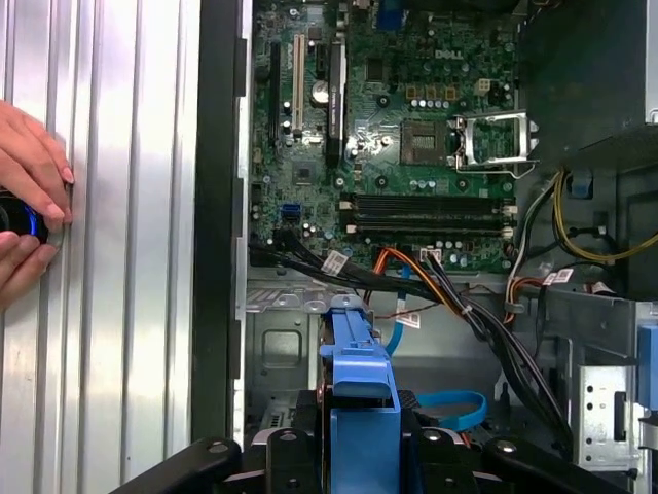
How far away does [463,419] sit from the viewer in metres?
0.21

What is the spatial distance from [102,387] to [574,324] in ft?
1.33

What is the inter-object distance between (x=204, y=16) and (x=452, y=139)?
0.803ft

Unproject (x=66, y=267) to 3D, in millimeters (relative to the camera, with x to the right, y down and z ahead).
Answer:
(-245, 15, 381)

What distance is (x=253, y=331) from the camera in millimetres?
381

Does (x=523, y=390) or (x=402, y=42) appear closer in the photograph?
(x=523, y=390)

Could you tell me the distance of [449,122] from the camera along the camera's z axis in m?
0.38

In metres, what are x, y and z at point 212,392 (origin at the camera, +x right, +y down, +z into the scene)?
(-0.060, 0.073, 0.212)

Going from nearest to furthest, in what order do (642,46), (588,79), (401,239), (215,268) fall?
(215,268) → (642,46) → (588,79) → (401,239)

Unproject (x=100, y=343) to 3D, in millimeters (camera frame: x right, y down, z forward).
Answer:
(-213, 86, 382)

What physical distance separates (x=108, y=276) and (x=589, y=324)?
39.9 cm

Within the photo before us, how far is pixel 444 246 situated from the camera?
370 millimetres

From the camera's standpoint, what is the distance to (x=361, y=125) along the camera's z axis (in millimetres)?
374

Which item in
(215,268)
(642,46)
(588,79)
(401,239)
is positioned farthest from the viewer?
(401,239)

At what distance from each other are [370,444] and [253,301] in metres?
0.15

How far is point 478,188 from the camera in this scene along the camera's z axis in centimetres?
37.7

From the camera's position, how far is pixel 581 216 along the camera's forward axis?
390 millimetres

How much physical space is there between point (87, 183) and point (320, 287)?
0.798ft

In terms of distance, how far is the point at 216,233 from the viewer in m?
0.21

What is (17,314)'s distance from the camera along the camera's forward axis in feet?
1.24

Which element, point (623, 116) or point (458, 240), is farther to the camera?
point (458, 240)

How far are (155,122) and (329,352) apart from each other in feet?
1.07

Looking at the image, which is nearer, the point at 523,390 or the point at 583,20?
the point at 523,390
